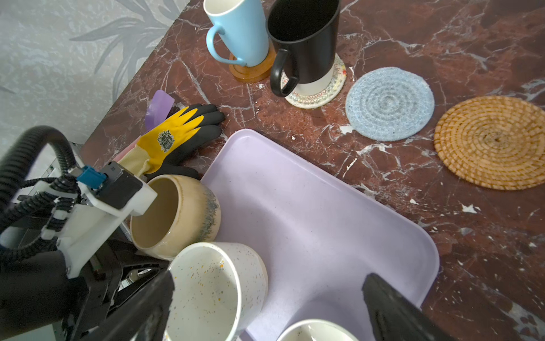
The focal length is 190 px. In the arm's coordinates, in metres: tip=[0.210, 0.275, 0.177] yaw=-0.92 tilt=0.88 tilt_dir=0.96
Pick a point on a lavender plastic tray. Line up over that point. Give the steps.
Lavender plastic tray: pixel (324, 236)
Going straight down, the gripper lands at: (309, 260)
Gap right in the image ≈ 0.021 m
Gap up in the image ≈ 0.027 m
Image right, in the arm's axes = (cos(yaw), sin(yaw)) = (cos(-0.92), sin(-0.92)) = (0.606, -0.796)
Image up, in the arm's axes = (-sin(yaw), cos(yaw)) = (0.796, 0.606)
Move = gap right × image right + gap up × image up = 0.021 × (0.606, -0.796) + 0.027 × (0.796, 0.606) = (0.034, 0.000) m
New position = tip + move = (0.210, 0.275) + (0.034, 0.000) = (0.244, 0.275) m
Length of the move = √(0.034² + 0.000²) = 0.034 m
Lined up to begin with (within 0.02 m)? 0.034 ≥ 0.02, so no
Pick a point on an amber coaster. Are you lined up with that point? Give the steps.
Amber coaster: pixel (247, 75)
Going straight down, the gripper lands at: (309, 260)
Gap right in the image ≈ -0.088 m
Gap up in the image ≈ 0.300 m
Image right, in the arm's axes = (cos(yaw), sin(yaw)) = (cos(-0.92), sin(-0.92)) = (0.606, -0.796)
Image up, in the arm's axes = (-sin(yaw), cos(yaw)) = (0.796, 0.606)
Move = gap right × image right + gap up × image up = -0.088 × (0.606, -0.796) + 0.300 × (0.796, 0.606) = (0.185, 0.252) m
New position = tip + move = (0.210, 0.275) + (0.185, 0.252) = (0.395, 0.527) m
Length of the move = √(0.185² + 0.252²) = 0.313 m
Lined up (within 0.02 m)? 0.313 ≥ 0.02, so no
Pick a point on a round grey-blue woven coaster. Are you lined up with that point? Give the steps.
Round grey-blue woven coaster: pixel (390, 103)
Going straight down, the gripper lands at: (309, 260)
Gap right in the image ≈ 0.126 m
Gap up in the image ≈ 0.185 m
Image right, in the arm's axes = (cos(yaw), sin(yaw)) = (cos(-0.92), sin(-0.92)) = (0.606, -0.796)
Image up, in the arm's axes = (-sin(yaw), cos(yaw)) = (0.796, 0.606)
Move = gap right × image right + gap up × image up = 0.126 × (0.606, -0.796) + 0.185 × (0.796, 0.606) = (0.224, 0.012) m
New position = tip + move = (0.210, 0.275) + (0.224, 0.012) = (0.434, 0.287) m
Length of the move = √(0.224² + 0.012²) = 0.224 m
Lined up (within 0.02 m)? 0.224 ≥ 0.02, so no
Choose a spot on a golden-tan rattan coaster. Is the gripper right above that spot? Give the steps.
Golden-tan rattan coaster: pixel (489, 139)
Going straight down, the gripper lands at: (309, 260)
Gap right in the image ≈ 0.210 m
Gap up in the image ≈ 0.120 m
Image right, in the arm's axes = (cos(yaw), sin(yaw)) = (cos(-0.92), sin(-0.92)) = (0.606, -0.796)
Image up, in the arm's axes = (-sin(yaw), cos(yaw)) = (0.796, 0.606)
Move = gap right × image right + gap up × image up = 0.210 × (0.606, -0.796) + 0.120 × (0.796, 0.606) = (0.223, -0.094) m
New position = tip + move = (0.210, 0.275) + (0.223, -0.094) = (0.433, 0.181) m
Length of the move = √(0.223² + (-0.094)²) = 0.242 m
Lined up (within 0.02 m)? 0.242 ≥ 0.02, so no
